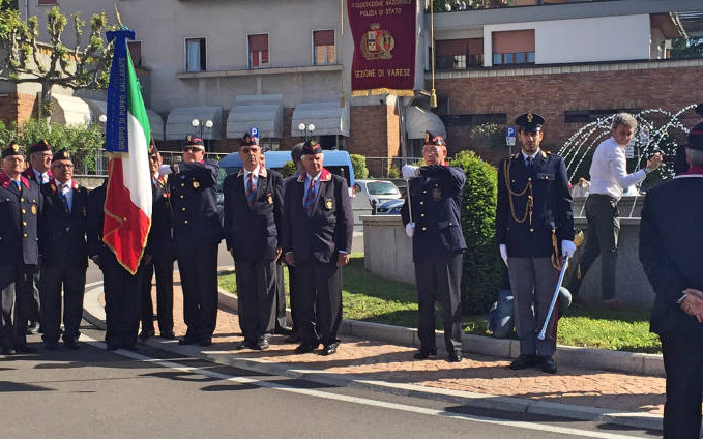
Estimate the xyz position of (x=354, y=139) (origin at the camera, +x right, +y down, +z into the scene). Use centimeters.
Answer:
(14, -355, 4429)

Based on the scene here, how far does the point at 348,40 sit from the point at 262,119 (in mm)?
5176

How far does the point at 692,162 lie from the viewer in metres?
5.22

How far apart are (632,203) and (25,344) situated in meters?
7.06

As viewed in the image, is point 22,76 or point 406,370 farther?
point 22,76

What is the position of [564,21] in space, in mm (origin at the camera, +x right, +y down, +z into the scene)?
(9473, -8807, 44476)

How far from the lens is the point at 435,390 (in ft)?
25.3

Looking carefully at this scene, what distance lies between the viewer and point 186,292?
1031cm

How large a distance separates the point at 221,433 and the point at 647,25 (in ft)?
132

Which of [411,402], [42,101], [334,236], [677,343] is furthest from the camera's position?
[42,101]

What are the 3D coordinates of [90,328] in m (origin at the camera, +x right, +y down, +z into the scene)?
(-3.06, 1.28, 11.69)

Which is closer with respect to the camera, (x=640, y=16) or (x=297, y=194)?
(x=297, y=194)

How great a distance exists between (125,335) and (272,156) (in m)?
23.8

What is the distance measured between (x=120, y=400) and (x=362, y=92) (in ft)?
58.8

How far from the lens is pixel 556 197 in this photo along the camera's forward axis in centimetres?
852

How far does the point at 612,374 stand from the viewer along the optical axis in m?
8.26

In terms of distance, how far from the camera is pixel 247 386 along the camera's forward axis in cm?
812

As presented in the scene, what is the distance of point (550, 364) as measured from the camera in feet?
27.3

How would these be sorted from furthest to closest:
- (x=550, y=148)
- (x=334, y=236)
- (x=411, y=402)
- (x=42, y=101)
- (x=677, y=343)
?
(x=550, y=148)
(x=42, y=101)
(x=334, y=236)
(x=411, y=402)
(x=677, y=343)

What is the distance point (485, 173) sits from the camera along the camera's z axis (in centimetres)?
1069

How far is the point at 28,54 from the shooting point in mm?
36986

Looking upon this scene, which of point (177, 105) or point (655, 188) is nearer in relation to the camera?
point (655, 188)

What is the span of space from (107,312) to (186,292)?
822 mm
